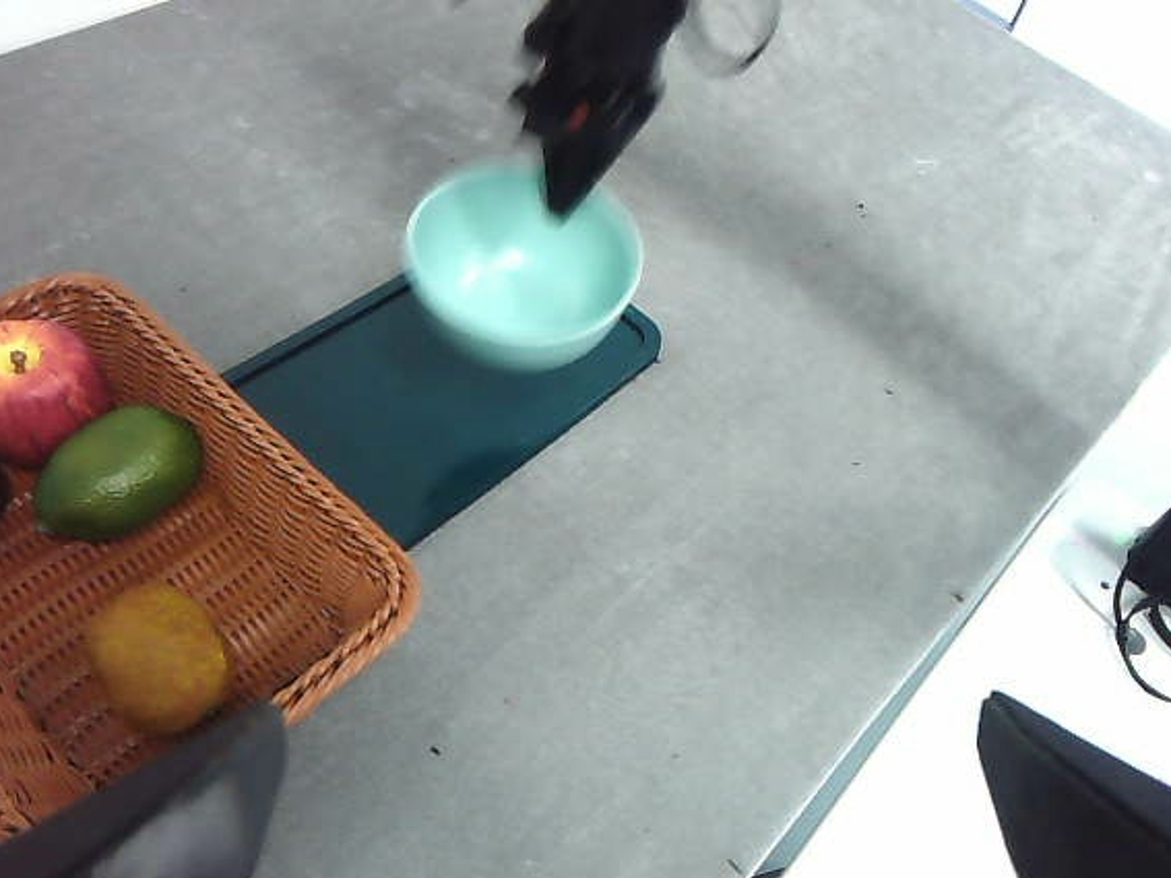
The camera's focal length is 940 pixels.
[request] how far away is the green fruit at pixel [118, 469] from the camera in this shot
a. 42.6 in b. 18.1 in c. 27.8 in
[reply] b
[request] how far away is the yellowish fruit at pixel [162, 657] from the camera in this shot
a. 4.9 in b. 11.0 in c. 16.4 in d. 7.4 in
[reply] c
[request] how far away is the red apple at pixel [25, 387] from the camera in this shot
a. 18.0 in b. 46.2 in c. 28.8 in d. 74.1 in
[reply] a
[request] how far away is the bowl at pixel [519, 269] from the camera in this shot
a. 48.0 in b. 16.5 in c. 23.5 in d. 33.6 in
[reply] c
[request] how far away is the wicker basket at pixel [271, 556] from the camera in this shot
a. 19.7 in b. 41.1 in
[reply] a
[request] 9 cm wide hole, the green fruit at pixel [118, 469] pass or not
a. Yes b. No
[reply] a
